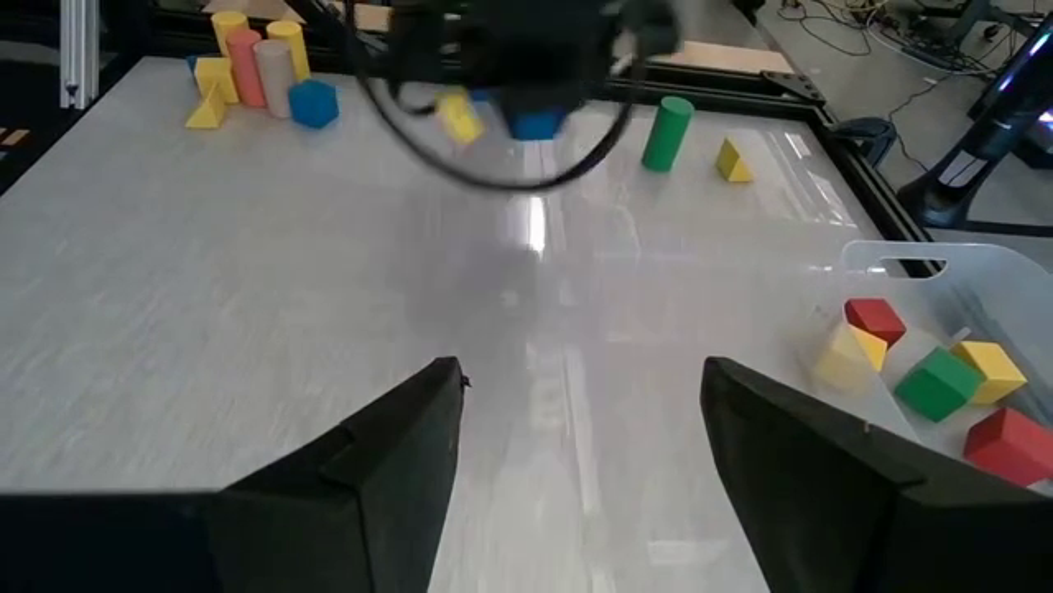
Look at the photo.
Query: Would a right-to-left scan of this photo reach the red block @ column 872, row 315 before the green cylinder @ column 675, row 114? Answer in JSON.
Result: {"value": "yes"}
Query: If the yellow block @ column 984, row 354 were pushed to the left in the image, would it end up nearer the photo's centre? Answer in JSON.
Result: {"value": "yes"}
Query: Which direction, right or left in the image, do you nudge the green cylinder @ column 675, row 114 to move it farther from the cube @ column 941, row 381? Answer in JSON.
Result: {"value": "left"}
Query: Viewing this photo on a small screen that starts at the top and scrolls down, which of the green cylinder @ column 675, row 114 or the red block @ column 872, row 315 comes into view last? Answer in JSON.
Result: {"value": "the red block"}
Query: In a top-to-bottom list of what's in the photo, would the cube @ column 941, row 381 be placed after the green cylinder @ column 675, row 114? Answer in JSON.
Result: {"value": "yes"}
